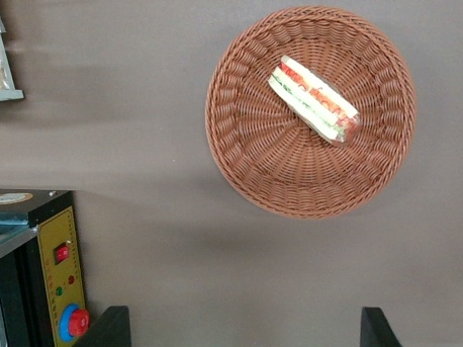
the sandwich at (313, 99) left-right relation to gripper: right
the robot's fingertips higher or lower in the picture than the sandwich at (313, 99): lower
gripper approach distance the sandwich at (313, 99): 36 cm
